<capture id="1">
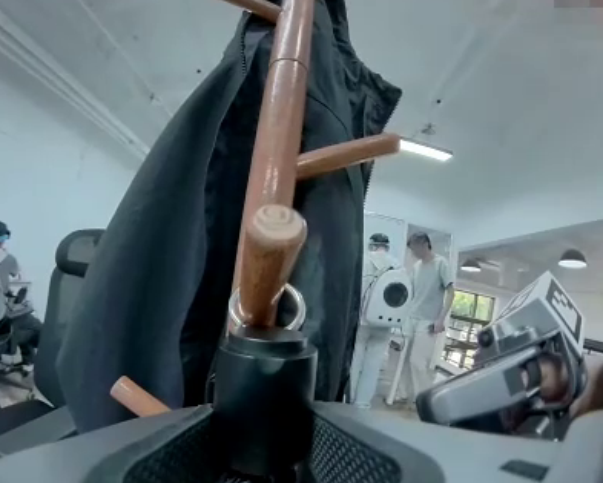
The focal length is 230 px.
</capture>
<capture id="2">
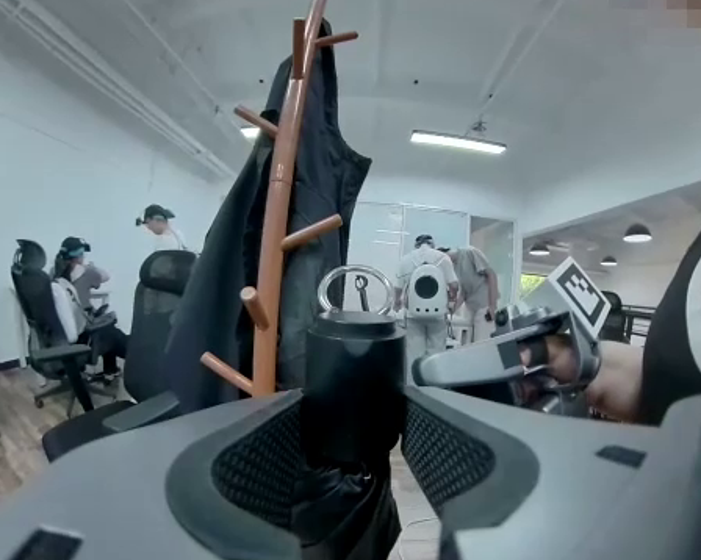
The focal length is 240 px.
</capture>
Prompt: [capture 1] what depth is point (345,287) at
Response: around 18.3 cm

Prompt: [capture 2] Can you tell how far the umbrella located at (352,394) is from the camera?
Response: around 7.8 cm

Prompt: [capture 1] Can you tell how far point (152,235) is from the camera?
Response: around 17.3 cm

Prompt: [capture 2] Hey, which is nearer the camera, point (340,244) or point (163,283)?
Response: point (340,244)

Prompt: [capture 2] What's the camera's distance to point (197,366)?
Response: around 33.8 cm

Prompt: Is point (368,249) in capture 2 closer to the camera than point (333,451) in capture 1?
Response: no

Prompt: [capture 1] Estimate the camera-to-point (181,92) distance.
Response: around 295.3 cm

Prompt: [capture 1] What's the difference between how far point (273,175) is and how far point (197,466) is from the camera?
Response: around 8.9 cm

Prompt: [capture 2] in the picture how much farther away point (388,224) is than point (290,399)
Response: around 374.3 cm

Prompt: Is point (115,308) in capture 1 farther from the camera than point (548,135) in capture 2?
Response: no

